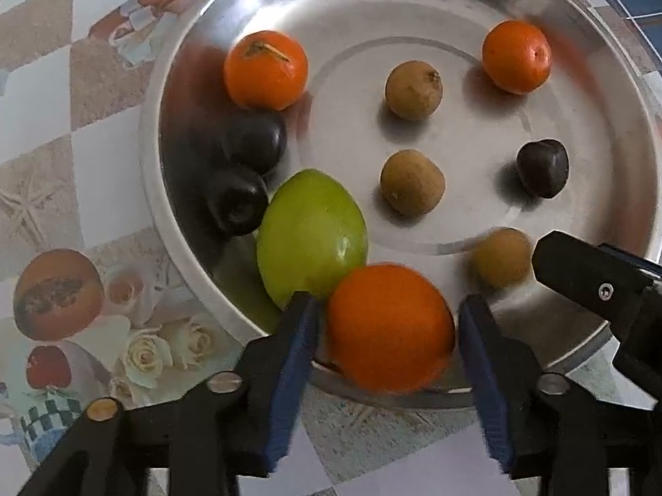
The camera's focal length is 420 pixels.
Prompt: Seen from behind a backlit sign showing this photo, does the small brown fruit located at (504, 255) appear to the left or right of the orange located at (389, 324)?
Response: left

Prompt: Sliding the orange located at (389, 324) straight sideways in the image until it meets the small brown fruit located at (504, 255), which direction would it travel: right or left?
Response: right

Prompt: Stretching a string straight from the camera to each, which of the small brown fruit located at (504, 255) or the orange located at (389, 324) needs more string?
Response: the small brown fruit

